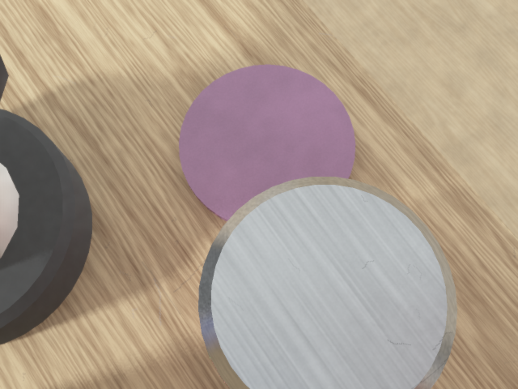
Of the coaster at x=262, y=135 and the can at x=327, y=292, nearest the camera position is the can.
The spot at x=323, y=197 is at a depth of 17.5 cm.
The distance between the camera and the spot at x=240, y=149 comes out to 29.4 cm.
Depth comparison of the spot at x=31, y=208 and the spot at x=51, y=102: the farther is the spot at x=51, y=102.
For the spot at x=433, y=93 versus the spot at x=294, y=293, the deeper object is the spot at x=433, y=93.
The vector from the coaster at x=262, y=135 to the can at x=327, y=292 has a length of 14.2 cm.
